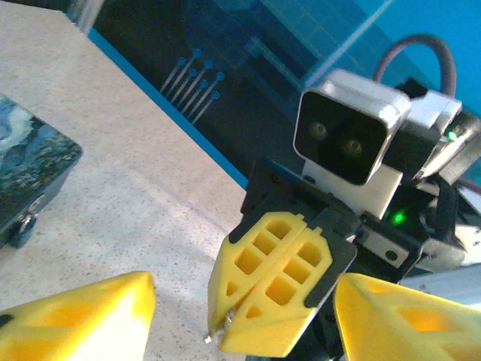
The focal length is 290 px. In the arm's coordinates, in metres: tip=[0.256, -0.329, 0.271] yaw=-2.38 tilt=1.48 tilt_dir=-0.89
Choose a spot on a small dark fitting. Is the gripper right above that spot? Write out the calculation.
Small dark fitting: at (26, 222)
Spot straight below the gripper: below the picture
Offset right in the picture ~ -0.094 m
Offset up in the picture ~ 0.145 m
Picture right, in the arm's axes = (cos(yaw), sin(yaw)) = (cos(-2.38), sin(-2.38)) = (-0.724, -0.690)
Picture up, in the arm's axes = (-sin(yaw), cos(yaw)) = (0.690, -0.724)
Move = offset right * picture right + offset up * picture up = -0.094 * (-0.724, -0.690) + 0.145 * (0.690, -0.724) = (0.168, -0.040) m
Target = tip + move = (0.256, -0.329) + (0.168, -0.040) = (0.424, -0.369) m
Length of the move = sqrt(0.168**2 + (-0.040)**2) = 0.173 m
Lined up (within 0.02 m)? 0.173 >= 0.02, so no
